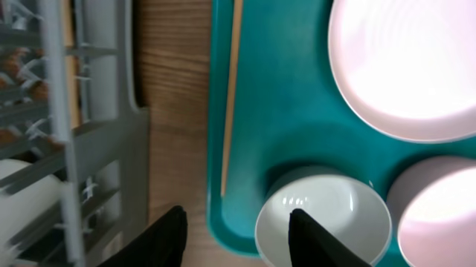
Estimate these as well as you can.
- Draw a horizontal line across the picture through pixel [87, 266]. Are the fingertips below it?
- No.
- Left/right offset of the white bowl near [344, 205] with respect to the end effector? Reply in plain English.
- The TCP must translate sideways to align with the white bowl near [344, 205], by 11.0 centimetres to the right.
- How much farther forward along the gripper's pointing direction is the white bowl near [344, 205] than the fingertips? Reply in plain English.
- Along the tool axis, the white bowl near [344, 205] sits beyond the tool tip by 12.0 centimetres.
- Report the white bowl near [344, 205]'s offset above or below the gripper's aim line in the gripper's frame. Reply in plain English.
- The gripper's vertical error to the white bowl near [344, 205], expressed in its own frame, is 10.3 centimetres down.
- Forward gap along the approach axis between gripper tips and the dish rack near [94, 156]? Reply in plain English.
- The fingertips would draw even with the dish rack near [94, 156] after a forward move of 7.5 centimetres.
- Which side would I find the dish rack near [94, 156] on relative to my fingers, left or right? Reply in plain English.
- Aligning the TCP with the dish rack near [94, 156] requires a shift to the left.
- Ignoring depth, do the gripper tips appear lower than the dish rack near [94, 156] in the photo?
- Yes.
